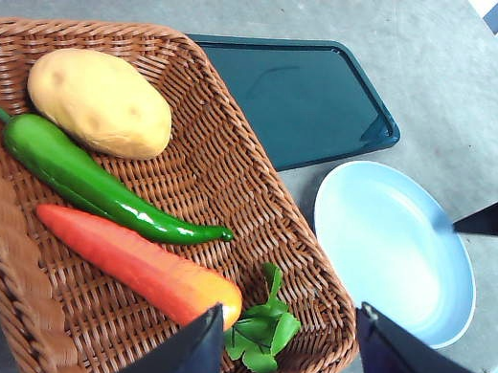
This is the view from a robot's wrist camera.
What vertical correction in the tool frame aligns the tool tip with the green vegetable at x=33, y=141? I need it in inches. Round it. Move 1 inch up.
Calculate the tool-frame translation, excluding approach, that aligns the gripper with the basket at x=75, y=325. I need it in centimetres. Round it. You'd move 13 centimetres left and 8 centimetres down.
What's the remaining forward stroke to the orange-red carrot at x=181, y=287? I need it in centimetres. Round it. Around 13 centimetres to go.
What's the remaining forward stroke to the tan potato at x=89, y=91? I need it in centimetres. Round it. Around 19 centimetres to go.
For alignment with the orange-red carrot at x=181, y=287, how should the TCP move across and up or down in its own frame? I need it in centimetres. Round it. Go 7 centimetres left and 5 centimetres down.
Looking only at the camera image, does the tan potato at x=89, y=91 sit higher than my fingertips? Yes.
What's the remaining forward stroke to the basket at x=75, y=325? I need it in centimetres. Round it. Around 12 centimetres to go.
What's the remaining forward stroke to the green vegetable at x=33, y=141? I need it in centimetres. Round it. Around 17 centimetres to go.
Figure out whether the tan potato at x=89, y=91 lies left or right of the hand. Left.
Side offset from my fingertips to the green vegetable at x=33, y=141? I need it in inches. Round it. Something like 6 inches left.
